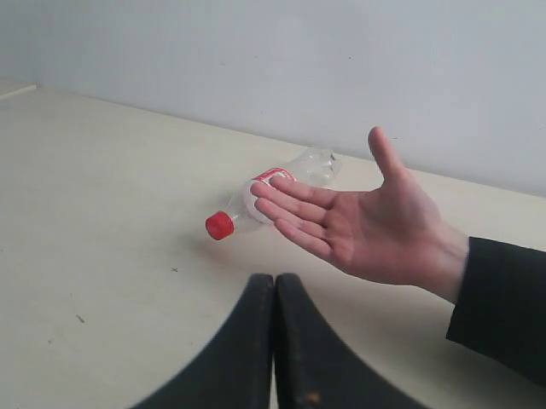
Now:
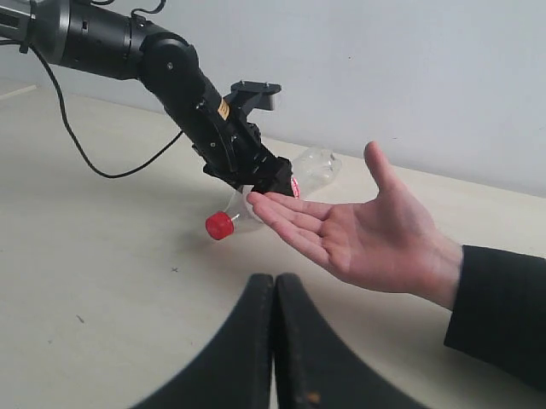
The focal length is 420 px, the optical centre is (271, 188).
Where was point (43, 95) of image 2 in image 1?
[43, 95]
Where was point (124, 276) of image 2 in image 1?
[124, 276]
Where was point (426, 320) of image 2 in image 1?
[428, 321]
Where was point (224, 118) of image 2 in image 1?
moved
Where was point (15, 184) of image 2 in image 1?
[15, 184]
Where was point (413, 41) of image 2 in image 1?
[413, 41]
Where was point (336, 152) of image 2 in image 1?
[336, 153]
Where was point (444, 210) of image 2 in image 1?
[445, 210]
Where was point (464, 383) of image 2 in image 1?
[465, 384]
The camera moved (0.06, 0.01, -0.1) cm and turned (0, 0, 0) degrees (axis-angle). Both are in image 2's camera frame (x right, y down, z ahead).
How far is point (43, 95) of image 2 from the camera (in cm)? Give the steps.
Same point in image 1: (43, 95)
Lens distortion: small
With the camera's turn undone = (43, 95) rotated by (0, 0, 0) degrees = (43, 95)
Disparity in x = 43 - 43 = 0 px, too small to triangulate
Depth ≈ 95.0 cm
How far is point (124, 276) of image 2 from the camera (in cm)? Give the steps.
Same point in image 1: (124, 276)
Lens distortion: small
With the camera's turn undone = (124, 276) rotated by (0, 0, 0) degrees = (124, 276)
Disparity in x = 124 - 124 = 0 px, too small to triangulate
Depth ≈ 47.0 cm
